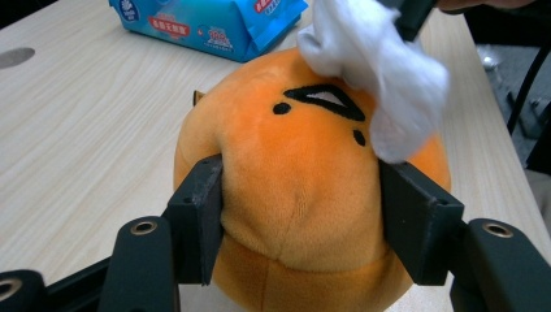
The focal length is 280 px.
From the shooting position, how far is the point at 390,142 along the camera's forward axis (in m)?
0.08

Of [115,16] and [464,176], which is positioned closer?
[464,176]

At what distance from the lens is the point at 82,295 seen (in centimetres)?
6.1

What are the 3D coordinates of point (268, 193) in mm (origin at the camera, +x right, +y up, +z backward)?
(-2, -10, -79)

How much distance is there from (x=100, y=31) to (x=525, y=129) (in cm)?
141.2

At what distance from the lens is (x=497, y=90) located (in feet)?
4.09

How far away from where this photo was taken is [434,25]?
1.097ft

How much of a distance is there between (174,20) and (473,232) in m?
0.32

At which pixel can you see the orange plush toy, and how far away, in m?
(306, 176), 0.079 m

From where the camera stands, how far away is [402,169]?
0.264 feet

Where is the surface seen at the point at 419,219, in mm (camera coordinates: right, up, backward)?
(36, -16, -71)

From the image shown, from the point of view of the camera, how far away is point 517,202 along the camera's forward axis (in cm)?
17.7

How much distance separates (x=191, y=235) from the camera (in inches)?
2.70

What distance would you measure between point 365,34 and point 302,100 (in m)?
0.03

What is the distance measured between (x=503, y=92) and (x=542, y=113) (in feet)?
0.53

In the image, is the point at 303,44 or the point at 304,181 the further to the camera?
the point at 303,44

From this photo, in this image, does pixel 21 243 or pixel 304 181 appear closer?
pixel 304 181

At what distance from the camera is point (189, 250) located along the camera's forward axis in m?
0.07
